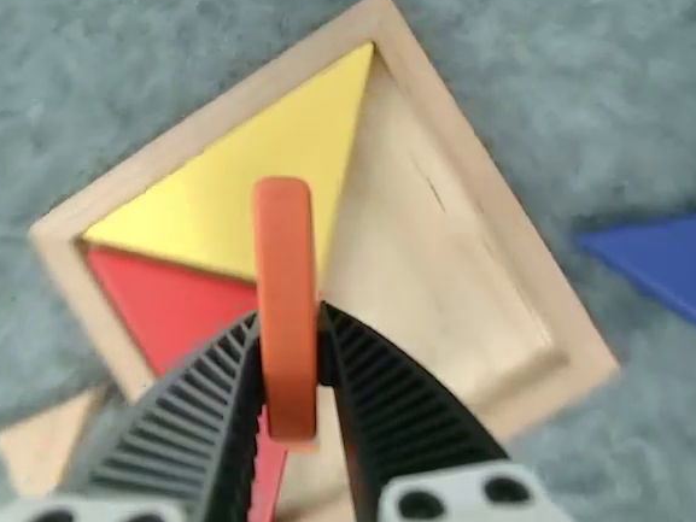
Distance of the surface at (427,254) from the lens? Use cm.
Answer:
14.4cm.
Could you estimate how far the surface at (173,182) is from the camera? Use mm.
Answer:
140mm.
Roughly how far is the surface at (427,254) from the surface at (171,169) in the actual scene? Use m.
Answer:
0.070m.
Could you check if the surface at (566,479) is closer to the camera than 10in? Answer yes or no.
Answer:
Yes.
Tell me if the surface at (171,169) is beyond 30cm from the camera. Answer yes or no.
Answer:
No.
